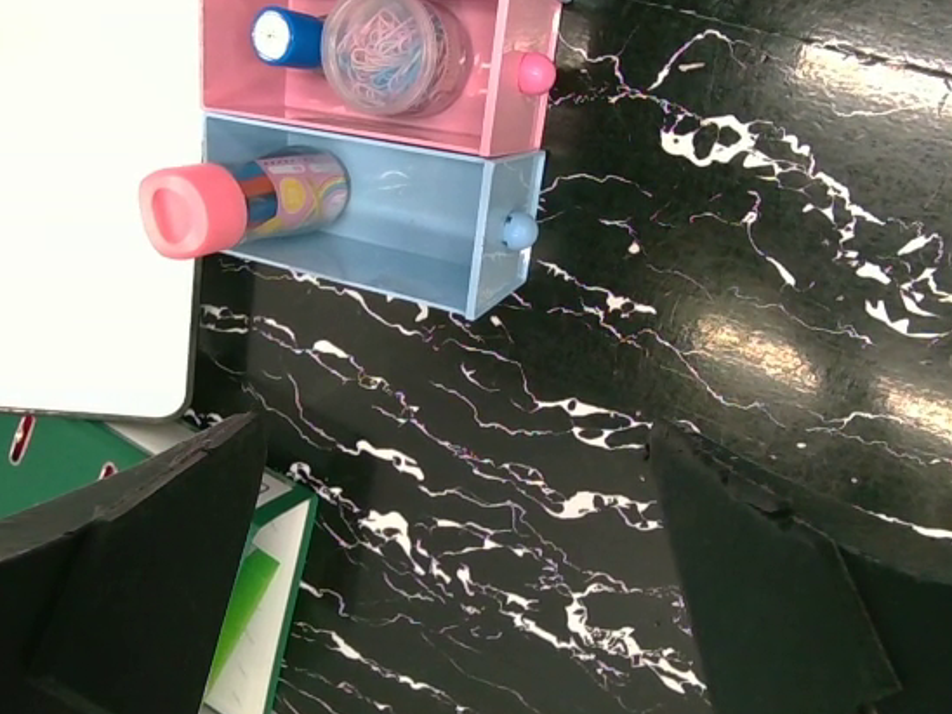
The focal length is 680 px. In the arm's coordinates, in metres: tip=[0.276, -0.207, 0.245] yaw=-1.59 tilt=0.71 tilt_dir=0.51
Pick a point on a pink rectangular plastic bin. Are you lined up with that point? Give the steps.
Pink rectangular plastic bin: pixel (509, 19)
Going straight down, the gripper lands at: (637, 271)
Gap right in the image ≈ -0.048 m
Gap up in the image ≈ 0.113 m
Image right, in the arm's axes = (cos(yaw), sin(yaw)) = (cos(-1.59), sin(-1.59)) = (-0.019, -1.000)
Image up, in the arm's axes = (-sin(yaw), cos(yaw)) = (1.000, -0.019)
Move = gap right × image right + gap up × image up = -0.048 × (-0.019, -1.000) + 0.113 × (1.000, -0.019) = (0.114, 0.046) m
Target = tip + move = (0.276, -0.207) + (0.114, 0.046) = (0.390, -0.161) m
Length of the move = √(0.114² + 0.046²) = 0.123 m
Lined up (within 0.02 m)? 0.123 ≥ 0.02, so no
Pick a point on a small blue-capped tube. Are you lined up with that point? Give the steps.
Small blue-capped tube: pixel (285, 37)
Going straight down, the gripper lands at: (637, 271)
Gap right in the image ≈ -0.165 m
Gap up in the image ≈ 0.113 m
Image right, in the arm's axes = (cos(yaw), sin(yaw)) = (cos(-1.59), sin(-1.59)) = (-0.019, -1.000)
Image up, in the arm's axes = (-sin(yaw), cos(yaw)) = (1.000, -0.019)
Move = gap right × image right + gap up × image up = -0.165 × (-0.019, -1.000) + 0.113 × (1.000, -0.019) = (0.116, 0.163) m
Target = tip + move = (0.276, -0.207) + (0.116, 0.163) = (0.392, -0.044) m
Length of the move = √(0.116² + 0.163²) = 0.200 m
Lined up (within 0.02 m)? 0.200 ≥ 0.02, so no
